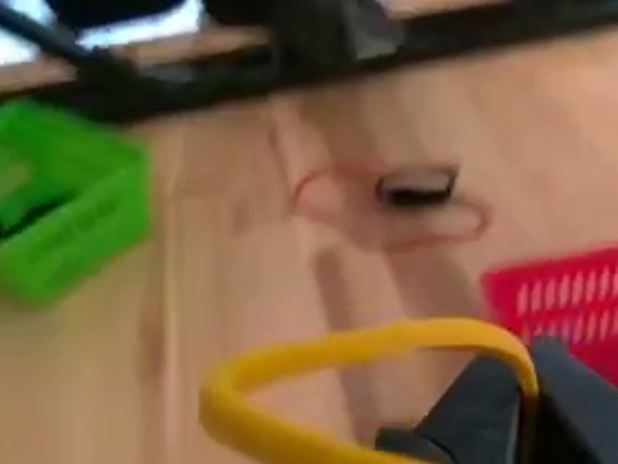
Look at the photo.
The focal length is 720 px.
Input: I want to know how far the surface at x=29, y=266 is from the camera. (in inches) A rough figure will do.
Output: The camera is 17 in from the surface at x=29, y=266.
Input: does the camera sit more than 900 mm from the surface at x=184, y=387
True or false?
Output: false
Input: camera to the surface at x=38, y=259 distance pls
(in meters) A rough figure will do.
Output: 0.45 m from the camera.
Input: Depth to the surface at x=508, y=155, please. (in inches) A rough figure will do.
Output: Roughly 20 in from the viewpoint.
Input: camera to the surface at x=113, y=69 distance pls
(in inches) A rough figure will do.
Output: Its depth is about 25 in.
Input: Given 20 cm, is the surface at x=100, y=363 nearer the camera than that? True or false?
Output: false
